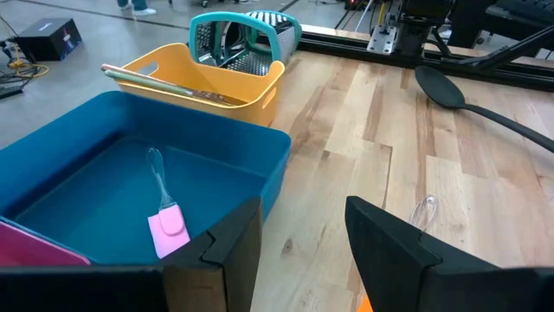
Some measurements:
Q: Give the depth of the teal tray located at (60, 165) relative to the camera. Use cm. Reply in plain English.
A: The estimated depth of the teal tray located at (60, 165) from the camera is 31.7cm.
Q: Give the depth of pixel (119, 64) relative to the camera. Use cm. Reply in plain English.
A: The estimated depth of pixel (119, 64) from the camera is 253.6cm.
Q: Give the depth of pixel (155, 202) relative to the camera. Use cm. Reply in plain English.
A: The estimated depth of pixel (155, 202) from the camera is 30.5cm.
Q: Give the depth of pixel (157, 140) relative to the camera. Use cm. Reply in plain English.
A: The estimated depth of pixel (157, 140) from the camera is 37.2cm.
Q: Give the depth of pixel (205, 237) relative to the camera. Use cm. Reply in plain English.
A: The estimated depth of pixel (205, 237) from the camera is 7.2cm.
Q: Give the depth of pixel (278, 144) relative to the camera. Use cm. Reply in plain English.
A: The estimated depth of pixel (278, 144) from the camera is 30.1cm.
